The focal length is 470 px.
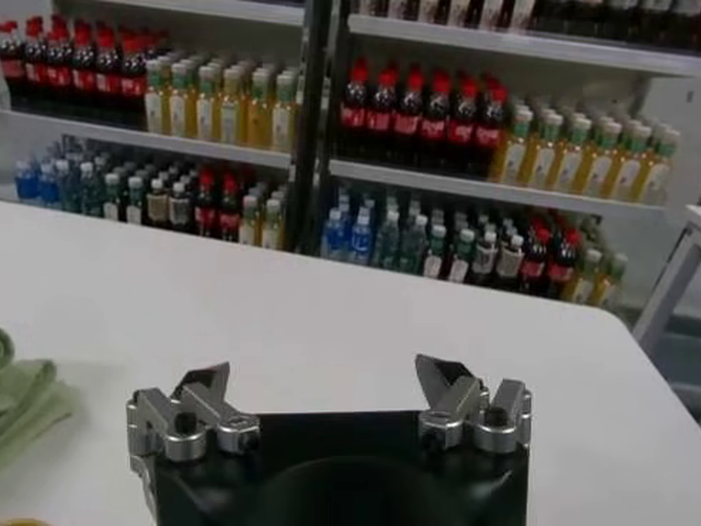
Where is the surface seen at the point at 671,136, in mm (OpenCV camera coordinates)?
(799, -315, 1244)

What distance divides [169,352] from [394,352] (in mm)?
221

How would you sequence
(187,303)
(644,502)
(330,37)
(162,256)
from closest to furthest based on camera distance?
(644,502) < (187,303) < (162,256) < (330,37)

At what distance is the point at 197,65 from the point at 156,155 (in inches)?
15.61

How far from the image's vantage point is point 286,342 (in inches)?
18.53

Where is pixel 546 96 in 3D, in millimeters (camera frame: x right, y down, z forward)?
(600, -513, 1512)

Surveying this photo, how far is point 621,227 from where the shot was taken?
155.2 cm

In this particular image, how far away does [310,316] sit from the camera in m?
0.516

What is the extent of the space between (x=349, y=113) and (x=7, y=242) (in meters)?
0.905

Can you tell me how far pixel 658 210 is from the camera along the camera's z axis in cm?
128.7

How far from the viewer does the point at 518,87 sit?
1477 mm

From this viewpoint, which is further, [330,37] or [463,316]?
[330,37]

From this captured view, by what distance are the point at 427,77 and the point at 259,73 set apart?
50.7 cm

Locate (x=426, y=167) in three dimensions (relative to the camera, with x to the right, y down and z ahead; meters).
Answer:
(0.203, -0.259, 1.317)

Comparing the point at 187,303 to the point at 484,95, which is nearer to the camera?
the point at 187,303

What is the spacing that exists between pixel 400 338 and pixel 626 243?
52.38 inches

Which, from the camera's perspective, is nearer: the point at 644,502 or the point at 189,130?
the point at 644,502

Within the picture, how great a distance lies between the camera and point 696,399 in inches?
53.58

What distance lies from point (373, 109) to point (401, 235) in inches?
14.09

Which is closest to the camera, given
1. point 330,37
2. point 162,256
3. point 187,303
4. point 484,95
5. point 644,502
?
point 644,502

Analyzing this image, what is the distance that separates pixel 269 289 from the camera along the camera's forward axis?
1.801ft

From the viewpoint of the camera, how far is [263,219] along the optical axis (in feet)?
4.665

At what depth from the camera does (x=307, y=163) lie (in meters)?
1.232
